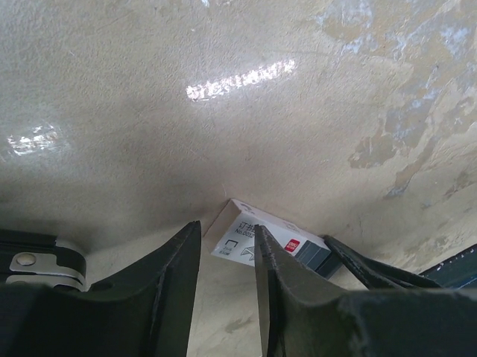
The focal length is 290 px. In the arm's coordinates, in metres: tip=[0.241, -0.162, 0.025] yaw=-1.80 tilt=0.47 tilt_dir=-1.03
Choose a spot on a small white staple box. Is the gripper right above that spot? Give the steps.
Small white staple box: pixel (229, 239)
Spot straight below the gripper: (224, 223)
Error right in the picture: about 0.001 m
Error up in the picture: about -0.009 m
Picture right, in the arm's axes = (cos(yaw), sin(yaw)) = (cos(-1.80), sin(-1.80)) = (-0.227, -0.974)
Picture up, in the arm's axes = (-sin(yaw), cos(yaw)) = (0.974, -0.227)
Move = error right * picture right + error up * picture up = 0.001 * (-0.227, -0.974) + (-0.009) * (0.974, -0.227) = (-0.009, 0.001) m
New position = tip + move = (0.241, -0.162) + (-0.009, 0.001) = (0.232, -0.161) m
Length of the move = sqrt((-0.009)^2 + 0.001^2) = 0.009 m
Lined up (within 0.02 m)? 0.009 < 0.02, so yes
